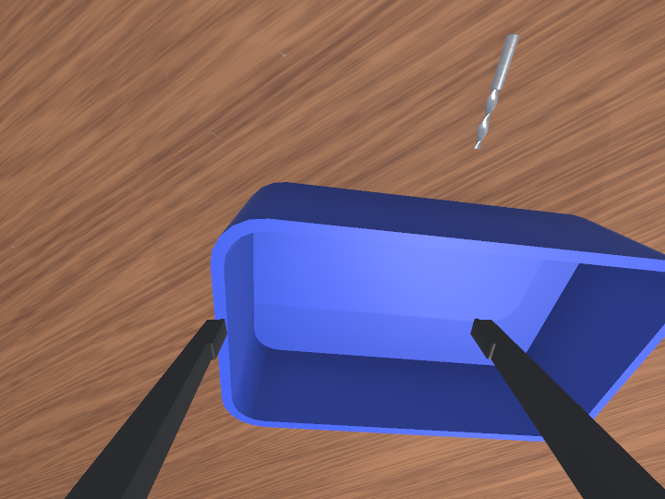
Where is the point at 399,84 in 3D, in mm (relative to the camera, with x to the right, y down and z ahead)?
(40, -99, 171)

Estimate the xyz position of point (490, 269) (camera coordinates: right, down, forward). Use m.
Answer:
(0.126, 0.016, 0.228)

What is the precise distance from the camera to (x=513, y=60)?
166mm

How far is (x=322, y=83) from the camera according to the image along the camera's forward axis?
17.0 centimetres

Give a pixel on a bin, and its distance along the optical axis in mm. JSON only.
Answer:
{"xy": [419, 310], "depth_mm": 246}

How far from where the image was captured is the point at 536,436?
22.0 cm

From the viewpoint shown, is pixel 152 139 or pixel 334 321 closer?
pixel 152 139

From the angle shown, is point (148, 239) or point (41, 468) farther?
point (41, 468)

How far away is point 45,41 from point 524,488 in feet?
2.167

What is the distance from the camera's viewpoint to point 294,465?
35.9cm

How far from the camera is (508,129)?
183 millimetres

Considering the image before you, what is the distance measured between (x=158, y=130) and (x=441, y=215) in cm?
18.4

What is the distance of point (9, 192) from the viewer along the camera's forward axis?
19.6cm

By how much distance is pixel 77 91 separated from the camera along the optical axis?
16.9 centimetres

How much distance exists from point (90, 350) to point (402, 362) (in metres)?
0.289

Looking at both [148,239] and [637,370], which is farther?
[637,370]

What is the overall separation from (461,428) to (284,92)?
0.267 meters

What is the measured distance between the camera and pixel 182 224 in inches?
8.22
